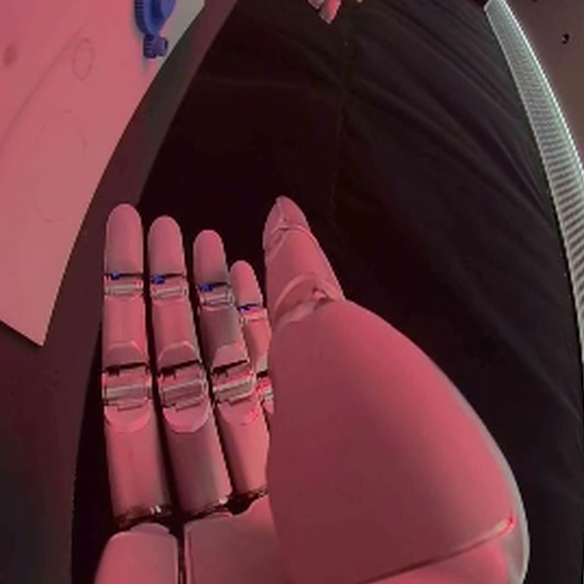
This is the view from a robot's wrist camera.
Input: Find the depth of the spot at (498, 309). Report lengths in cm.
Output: 77.8 cm
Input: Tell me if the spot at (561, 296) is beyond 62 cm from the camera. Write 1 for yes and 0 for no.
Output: 1
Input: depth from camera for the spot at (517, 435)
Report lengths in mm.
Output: 667 mm
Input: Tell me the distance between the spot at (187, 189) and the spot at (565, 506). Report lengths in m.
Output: 1.427 m
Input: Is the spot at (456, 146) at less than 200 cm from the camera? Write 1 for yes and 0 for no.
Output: 1
